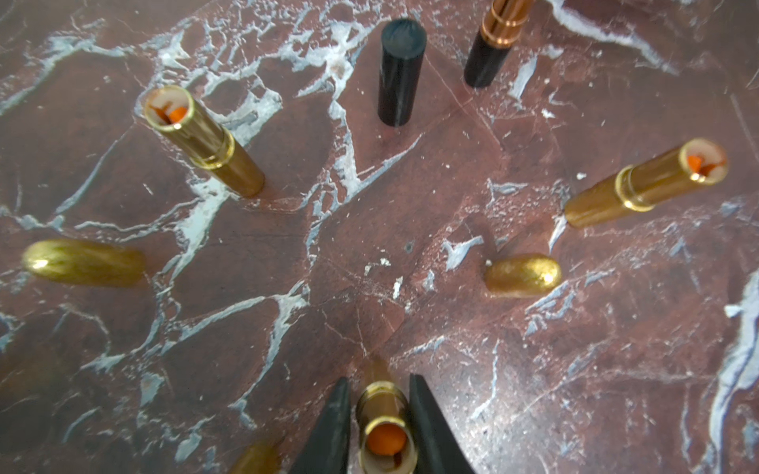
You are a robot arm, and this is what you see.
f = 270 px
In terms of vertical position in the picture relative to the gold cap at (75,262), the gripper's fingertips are further down.
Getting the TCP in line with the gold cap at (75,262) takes 12.4 cm left and 3.0 cm up.
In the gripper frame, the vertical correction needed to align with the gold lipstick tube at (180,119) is 8.0 cm up.
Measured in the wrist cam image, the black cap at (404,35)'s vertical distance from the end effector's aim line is 10.9 cm up.
